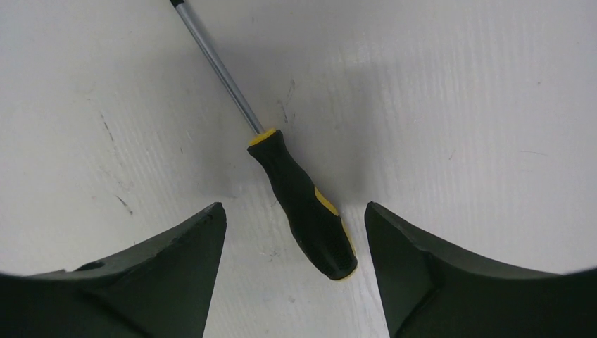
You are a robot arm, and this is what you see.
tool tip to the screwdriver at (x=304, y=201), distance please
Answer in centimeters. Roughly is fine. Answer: Straight-line range from the fingertips to the screwdriver at (x=304, y=201): 1cm.
